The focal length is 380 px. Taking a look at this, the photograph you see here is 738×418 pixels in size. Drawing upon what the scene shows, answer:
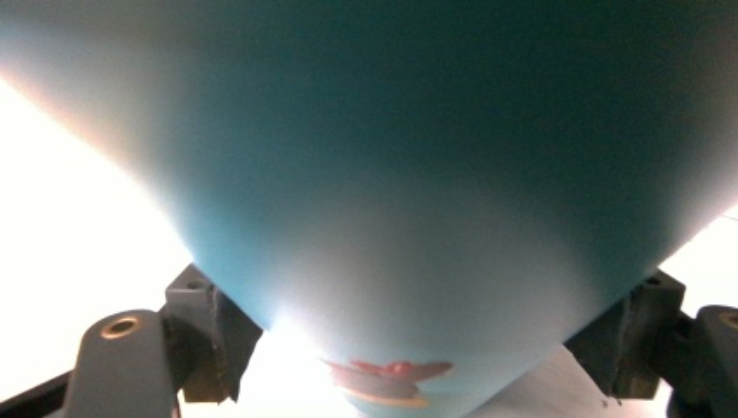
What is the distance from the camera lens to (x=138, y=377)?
0.181ft

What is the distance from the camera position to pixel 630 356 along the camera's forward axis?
0.238 feet

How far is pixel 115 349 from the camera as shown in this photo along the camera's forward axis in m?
0.06

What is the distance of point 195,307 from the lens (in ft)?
0.23

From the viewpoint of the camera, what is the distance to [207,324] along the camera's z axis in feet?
0.24

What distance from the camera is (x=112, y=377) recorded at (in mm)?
55
